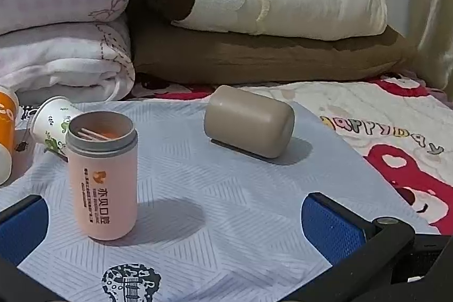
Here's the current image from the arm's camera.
Poking the beige cup so it drifts toward the pink canister: right or left side, as the camera sees it? Answer in JSON. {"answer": "right"}
If the picture loses rows of pixels from its top, does the beige cup outlast the pink canister? Answer in JSON. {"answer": "no"}
Would pulling the pink canister toward the beige cup mean dragging it to the right in the image? Answer in JSON. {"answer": "yes"}
